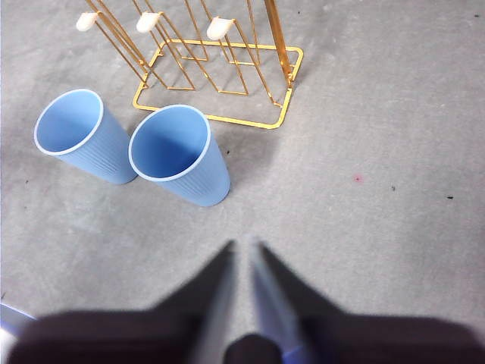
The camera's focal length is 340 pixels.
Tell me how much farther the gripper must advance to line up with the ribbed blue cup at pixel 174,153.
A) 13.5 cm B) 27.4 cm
B
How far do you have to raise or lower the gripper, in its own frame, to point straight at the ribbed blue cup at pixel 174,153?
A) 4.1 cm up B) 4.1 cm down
B
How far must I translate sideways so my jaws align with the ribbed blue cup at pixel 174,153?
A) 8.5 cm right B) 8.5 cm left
B
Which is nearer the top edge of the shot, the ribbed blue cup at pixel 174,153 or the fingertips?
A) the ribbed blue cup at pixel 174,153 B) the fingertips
A
